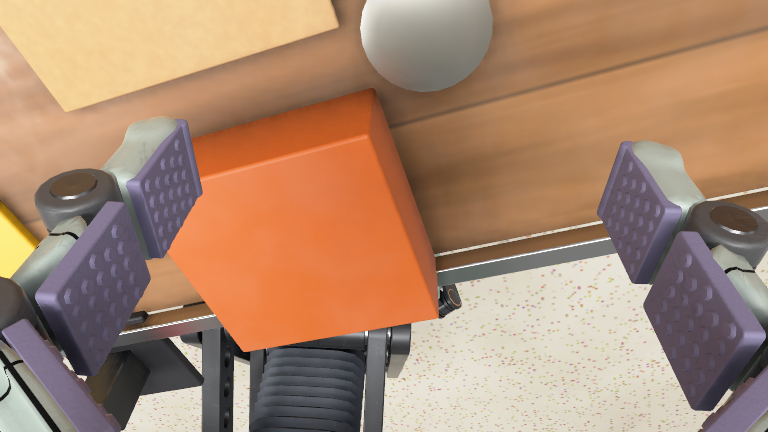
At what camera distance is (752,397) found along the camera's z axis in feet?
0.248

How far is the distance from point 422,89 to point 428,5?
0.041 m

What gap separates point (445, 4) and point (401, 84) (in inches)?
1.69

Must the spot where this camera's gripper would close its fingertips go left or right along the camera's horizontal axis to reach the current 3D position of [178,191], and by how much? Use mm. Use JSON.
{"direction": "left", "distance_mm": 54}

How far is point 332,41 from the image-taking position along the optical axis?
0.266 m

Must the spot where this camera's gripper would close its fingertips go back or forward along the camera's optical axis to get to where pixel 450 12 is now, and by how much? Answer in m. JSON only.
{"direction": "forward", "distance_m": 0.098}

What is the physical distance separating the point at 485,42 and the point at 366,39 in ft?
0.179

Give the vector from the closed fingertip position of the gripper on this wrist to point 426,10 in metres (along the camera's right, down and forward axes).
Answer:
(0.014, -0.077, 0.098)

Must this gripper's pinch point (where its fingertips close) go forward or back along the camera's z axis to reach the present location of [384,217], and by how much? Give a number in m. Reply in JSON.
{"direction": "forward", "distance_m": 0.131}

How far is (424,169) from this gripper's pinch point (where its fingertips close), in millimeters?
174

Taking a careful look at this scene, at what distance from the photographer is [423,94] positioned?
11.10 inches

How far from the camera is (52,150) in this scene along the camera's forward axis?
314 millimetres

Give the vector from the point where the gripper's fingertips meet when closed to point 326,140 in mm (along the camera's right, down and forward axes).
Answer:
(-31, -22, 110)

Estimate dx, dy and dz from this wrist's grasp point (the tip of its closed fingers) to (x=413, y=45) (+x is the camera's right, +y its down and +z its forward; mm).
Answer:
(9, -65, 108)

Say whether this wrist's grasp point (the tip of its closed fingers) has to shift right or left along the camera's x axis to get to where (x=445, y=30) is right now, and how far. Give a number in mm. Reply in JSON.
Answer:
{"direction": "right", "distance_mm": 23}

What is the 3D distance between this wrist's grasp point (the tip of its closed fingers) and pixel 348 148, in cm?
11.0

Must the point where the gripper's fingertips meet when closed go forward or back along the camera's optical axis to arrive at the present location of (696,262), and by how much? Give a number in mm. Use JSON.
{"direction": "back", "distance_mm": 41}

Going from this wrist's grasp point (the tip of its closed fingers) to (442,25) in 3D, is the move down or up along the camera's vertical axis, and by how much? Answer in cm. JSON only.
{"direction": "up", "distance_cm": 7.2}

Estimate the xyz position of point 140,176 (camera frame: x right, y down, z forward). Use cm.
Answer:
(-5.1, -0.8, 11.3)

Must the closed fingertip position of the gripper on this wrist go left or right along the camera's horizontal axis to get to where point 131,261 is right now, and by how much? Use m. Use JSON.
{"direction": "left", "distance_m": 0.055}
